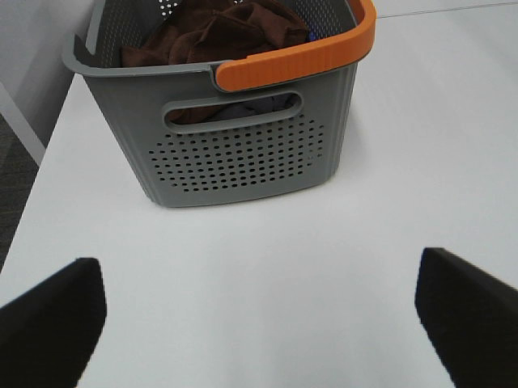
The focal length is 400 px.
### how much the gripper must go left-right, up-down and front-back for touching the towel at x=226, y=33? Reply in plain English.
Roughly 3.1 cm left, 6.2 cm up and 40.5 cm forward.

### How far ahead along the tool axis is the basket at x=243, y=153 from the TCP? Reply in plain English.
Still 26.6 cm.

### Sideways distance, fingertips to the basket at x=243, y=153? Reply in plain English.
1.0 cm left.

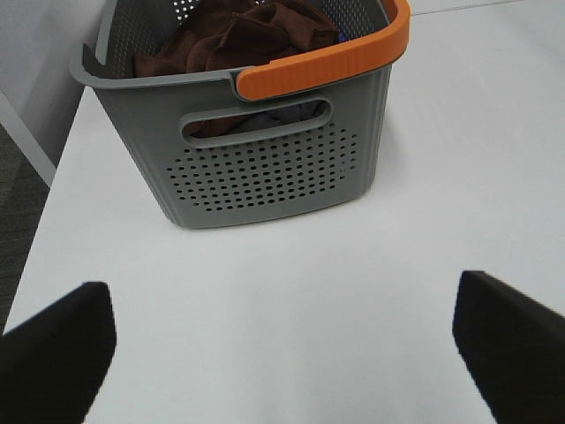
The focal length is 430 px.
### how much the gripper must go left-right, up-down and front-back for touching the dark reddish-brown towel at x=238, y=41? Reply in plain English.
Roughly 4.0 cm left, 5.8 cm up and 40.5 cm forward.

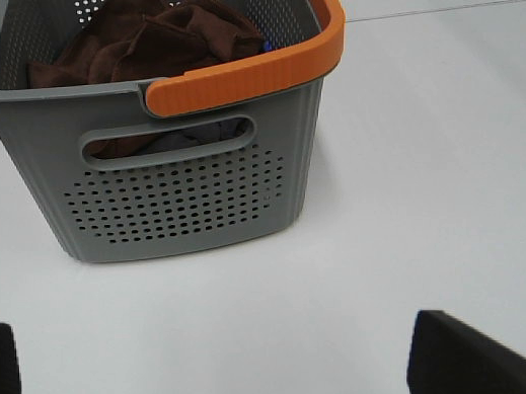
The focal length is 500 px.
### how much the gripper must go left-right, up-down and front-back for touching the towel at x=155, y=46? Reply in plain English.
Roughly 4.6 cm left, 5.9 cm up and 40.5 cm forward.

